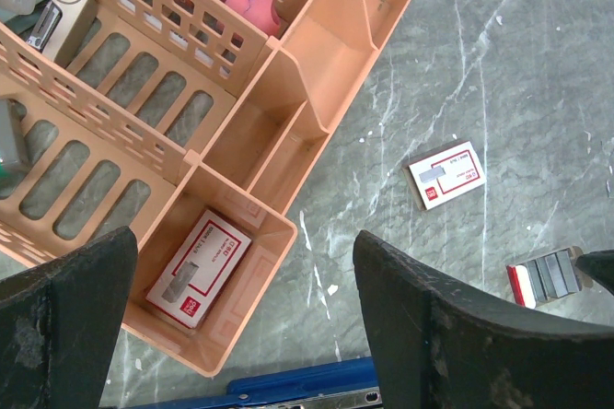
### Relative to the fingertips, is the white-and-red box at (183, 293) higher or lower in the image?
Lower.

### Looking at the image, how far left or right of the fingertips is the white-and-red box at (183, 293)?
Left: 4.3 cm.

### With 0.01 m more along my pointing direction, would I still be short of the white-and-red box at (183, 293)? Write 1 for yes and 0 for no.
1

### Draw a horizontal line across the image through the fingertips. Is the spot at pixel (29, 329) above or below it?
Below.

